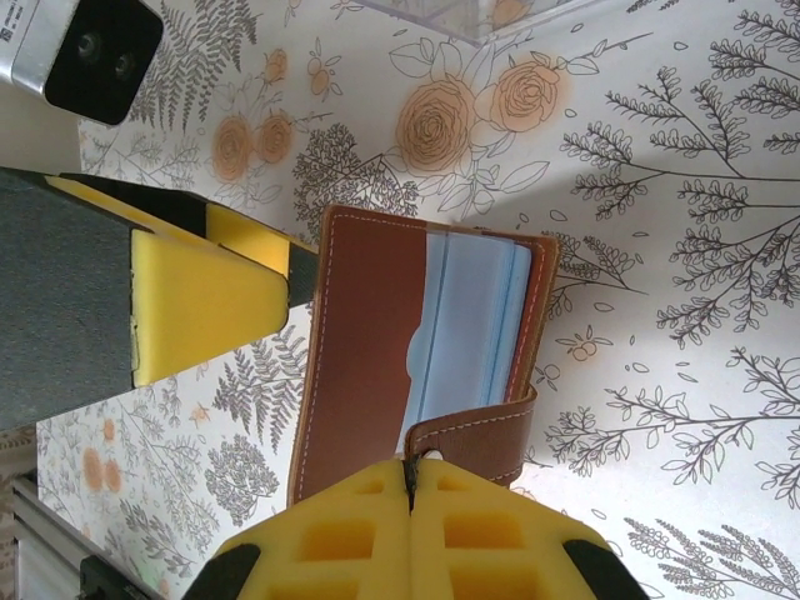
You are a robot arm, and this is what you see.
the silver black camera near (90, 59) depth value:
15.1cm
